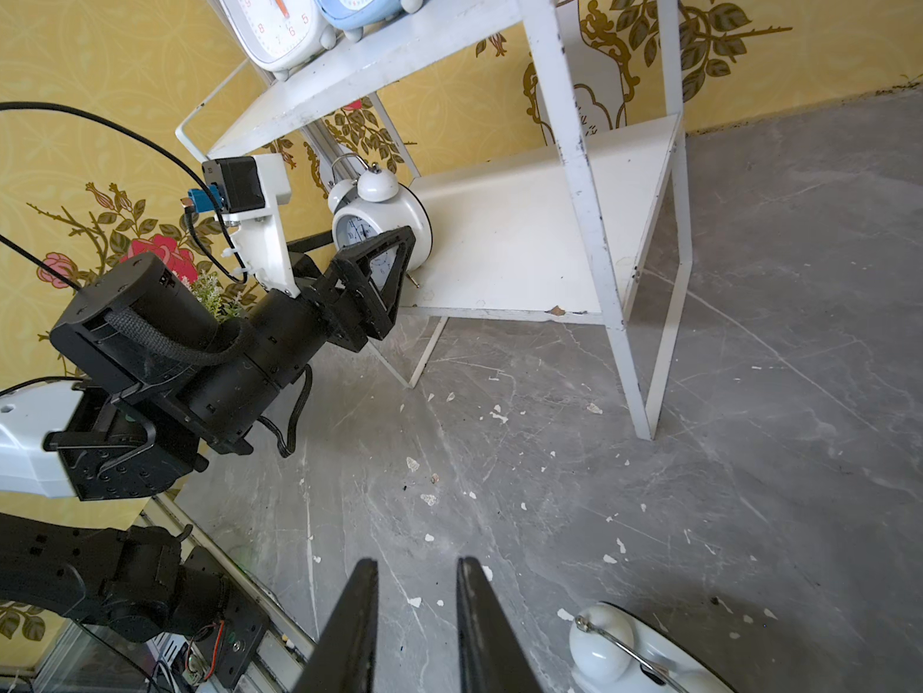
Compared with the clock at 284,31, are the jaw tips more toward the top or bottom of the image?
bottom
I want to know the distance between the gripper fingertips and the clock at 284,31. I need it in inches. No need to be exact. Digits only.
14
